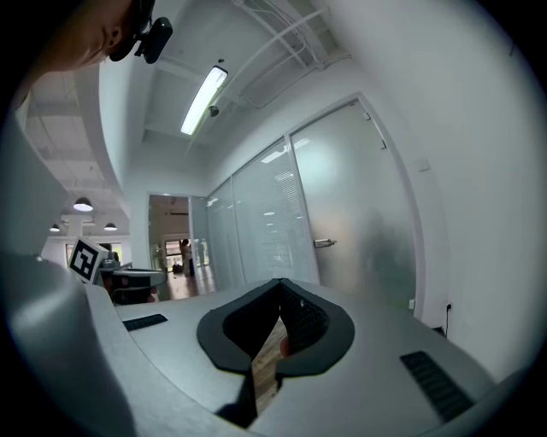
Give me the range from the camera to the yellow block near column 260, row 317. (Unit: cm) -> not in the image
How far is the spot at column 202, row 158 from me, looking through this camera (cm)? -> 317.0
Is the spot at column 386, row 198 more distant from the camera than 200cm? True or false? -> false
